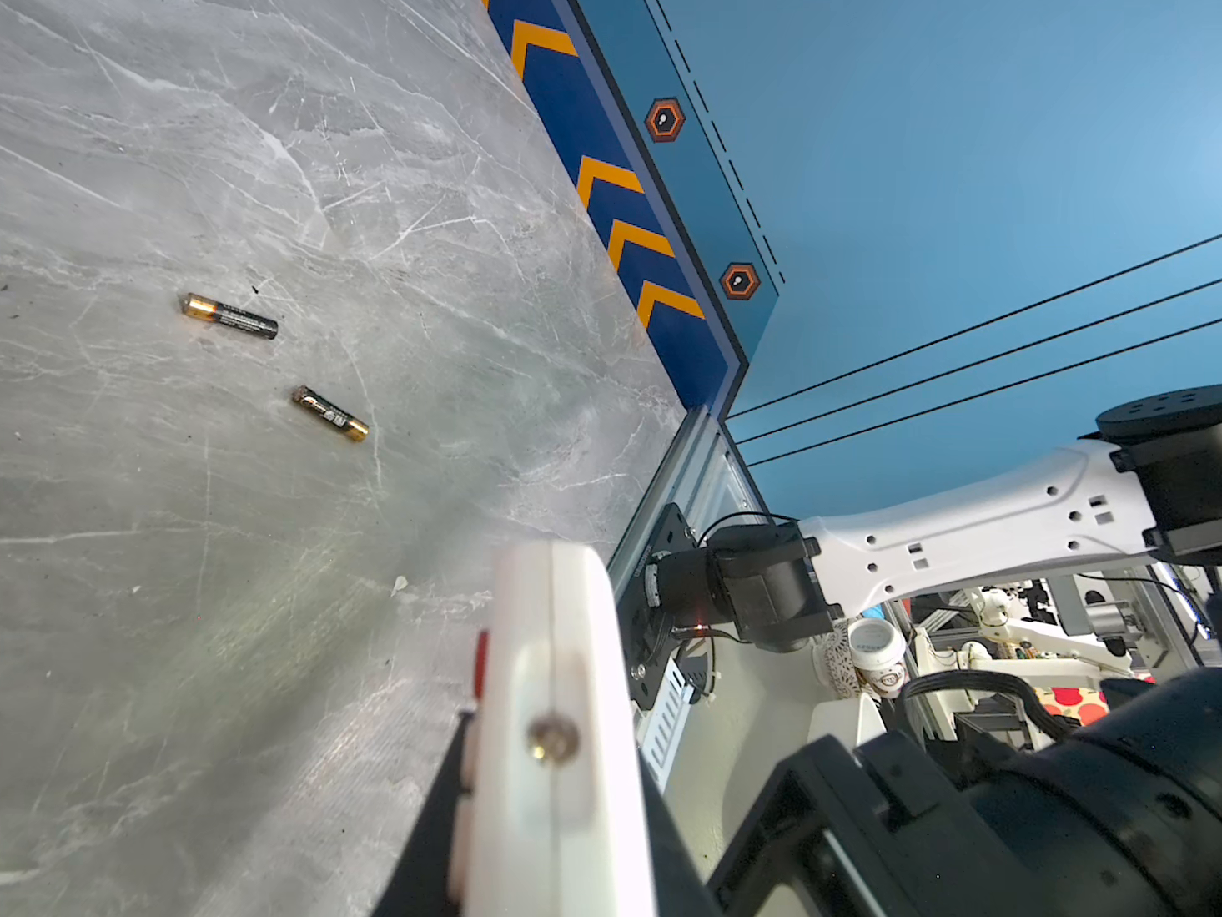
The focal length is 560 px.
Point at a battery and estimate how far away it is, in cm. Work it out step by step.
Location: (304, 398)
Edges: (295, 391), (366, 436)
Size in the image = sqrt((366 - 295)^2 + (436 - 391)^2) = 84 px
Real size: about 4.4 cm
Distance from the camera = focal length * real size / size in the image = 560 * 4.4 / 84 = 29.3 cm
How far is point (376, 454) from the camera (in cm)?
33.7
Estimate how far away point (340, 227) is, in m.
0.37
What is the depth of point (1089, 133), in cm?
49.9
